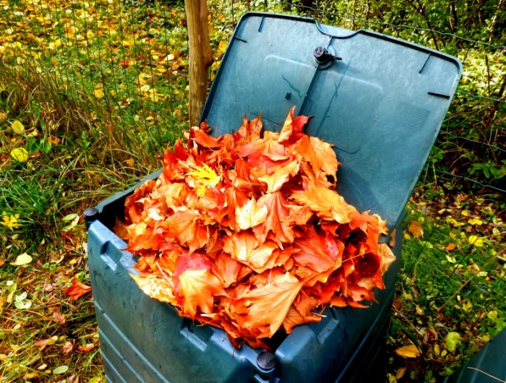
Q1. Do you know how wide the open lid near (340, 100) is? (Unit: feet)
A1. 2.0

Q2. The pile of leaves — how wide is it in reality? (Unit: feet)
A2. 2.1

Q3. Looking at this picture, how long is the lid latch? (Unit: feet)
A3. 0.3

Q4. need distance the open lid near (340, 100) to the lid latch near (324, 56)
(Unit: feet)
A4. 0.4

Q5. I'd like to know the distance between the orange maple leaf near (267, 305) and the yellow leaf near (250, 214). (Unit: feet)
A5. 0.7

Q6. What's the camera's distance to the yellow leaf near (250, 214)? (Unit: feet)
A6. 4.0

